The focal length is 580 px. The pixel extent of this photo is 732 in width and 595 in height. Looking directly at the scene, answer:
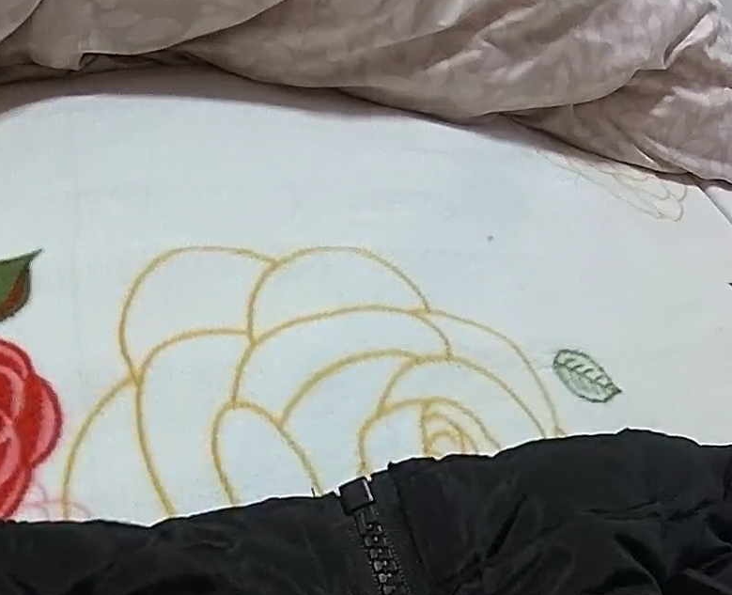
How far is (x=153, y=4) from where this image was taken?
292 millimetres

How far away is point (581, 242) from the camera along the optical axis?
34.2 cm

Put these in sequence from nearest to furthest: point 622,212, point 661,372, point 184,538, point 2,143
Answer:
1. point 184,538
2. point 2,143
3. point 661,372
4. point 622,212

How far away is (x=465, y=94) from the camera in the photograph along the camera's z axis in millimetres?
382

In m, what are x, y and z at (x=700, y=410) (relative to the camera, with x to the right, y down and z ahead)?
(0.184, 0.046, 0.273)

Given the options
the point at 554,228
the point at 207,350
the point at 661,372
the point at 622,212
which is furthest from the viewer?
the point at 622,212

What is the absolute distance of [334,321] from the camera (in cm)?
21.8

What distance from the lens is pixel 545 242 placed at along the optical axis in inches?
12.77

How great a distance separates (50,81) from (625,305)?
36.5cm

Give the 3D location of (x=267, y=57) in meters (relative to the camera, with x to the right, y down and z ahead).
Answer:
(-0.054, -0.156, 0.346)

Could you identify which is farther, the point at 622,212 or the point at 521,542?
the point at 622,212

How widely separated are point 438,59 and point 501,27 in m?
0.05

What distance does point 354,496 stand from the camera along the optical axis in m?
0.13

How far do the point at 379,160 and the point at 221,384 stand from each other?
7.42 inches

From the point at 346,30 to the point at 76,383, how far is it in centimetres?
27.0

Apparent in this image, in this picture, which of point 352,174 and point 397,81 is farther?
point 397,81

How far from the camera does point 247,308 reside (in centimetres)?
20.9

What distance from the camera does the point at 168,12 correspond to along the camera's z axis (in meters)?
0.30

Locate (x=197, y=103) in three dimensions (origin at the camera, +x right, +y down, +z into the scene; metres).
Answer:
(-0.092, -0.119, 0.321)

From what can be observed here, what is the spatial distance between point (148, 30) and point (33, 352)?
23.0 centimetres

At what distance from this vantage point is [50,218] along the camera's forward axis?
8.51 inches

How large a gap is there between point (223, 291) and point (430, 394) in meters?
0.09

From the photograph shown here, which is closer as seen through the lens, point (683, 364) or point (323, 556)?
point (323, 556)
